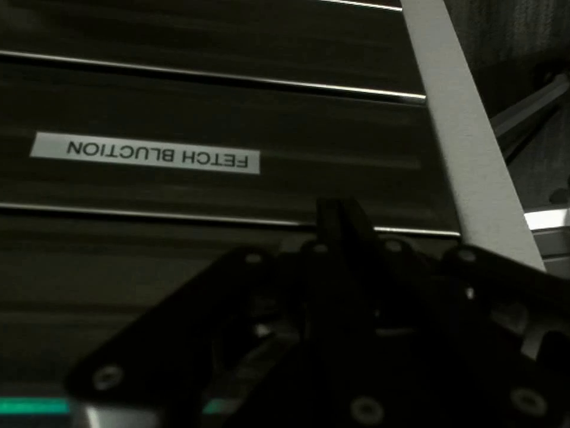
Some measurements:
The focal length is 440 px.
What depth does the camera see the spot at (502, 69) at?
=> about 144 centimeters
Check whether the spot at (78, 140) lies at a greater depth than the spot at (495, 97).
=> no
Tell me how far into the scene the spot at (566, 41) sits, measured from the camera.
=> about 138 centimeters
What's the depth of the spot at (500, 74) in this frame?
=> about 145 centimeters
distance the spot at (500, 74) and the spot at (78, 140)
=> about 155 centimeters
Depth estimate for the spot at (533, 32), please.
=> about 136 centimeters
